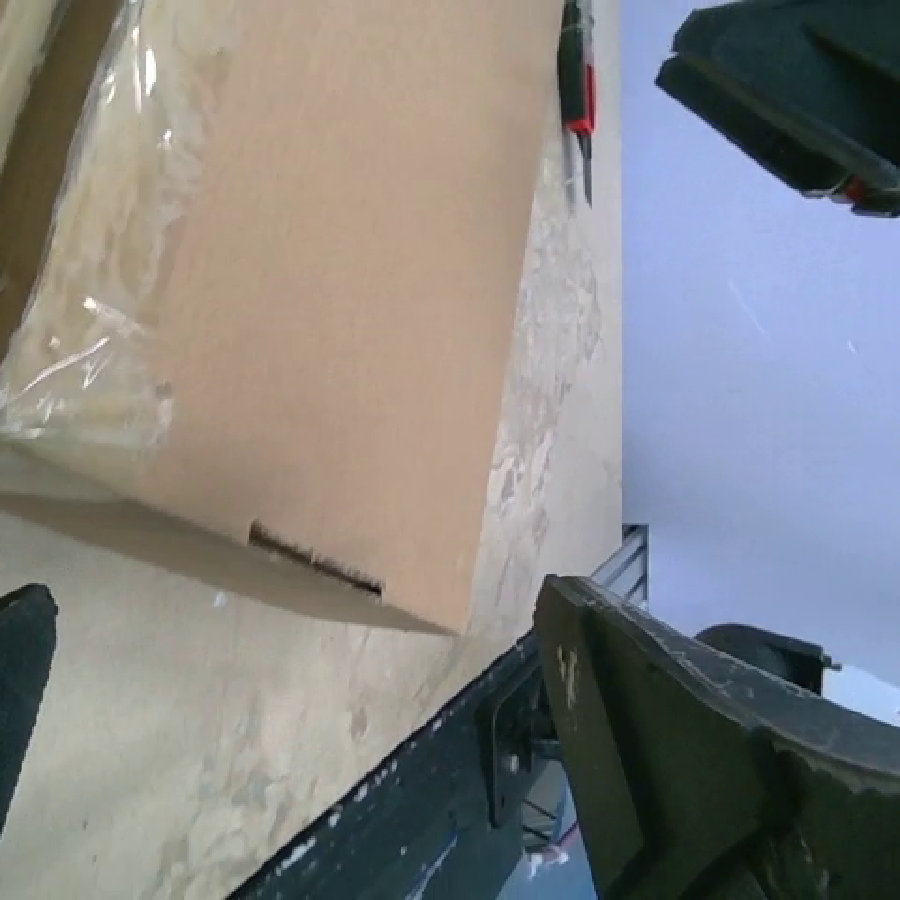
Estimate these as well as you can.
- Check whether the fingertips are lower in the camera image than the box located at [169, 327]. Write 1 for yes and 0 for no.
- 1
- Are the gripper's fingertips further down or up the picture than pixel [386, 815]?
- up
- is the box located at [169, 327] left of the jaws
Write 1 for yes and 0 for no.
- 1
